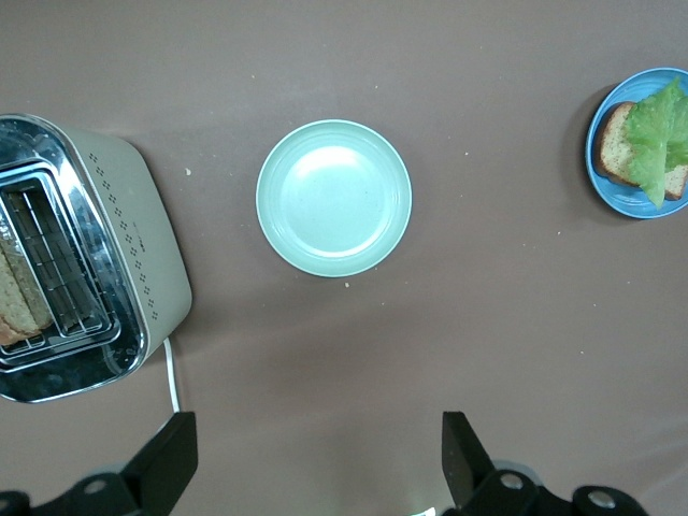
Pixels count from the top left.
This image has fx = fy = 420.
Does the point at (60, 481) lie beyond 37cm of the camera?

yes

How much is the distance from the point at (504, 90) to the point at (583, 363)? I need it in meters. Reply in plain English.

The distance from the point at (504, 90) to the point at (583, 363) is 0.421m.

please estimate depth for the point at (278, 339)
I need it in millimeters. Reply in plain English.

The depth of the point at (278, 339) is 579mm.

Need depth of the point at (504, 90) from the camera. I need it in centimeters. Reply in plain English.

Looking through the camera, the point at (504, 90) is about 55.0cm away.

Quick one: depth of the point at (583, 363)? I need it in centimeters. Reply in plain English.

Seen from the camera, the point at (583, 363) lies at a depth of 63.4cm.

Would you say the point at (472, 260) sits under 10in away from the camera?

no

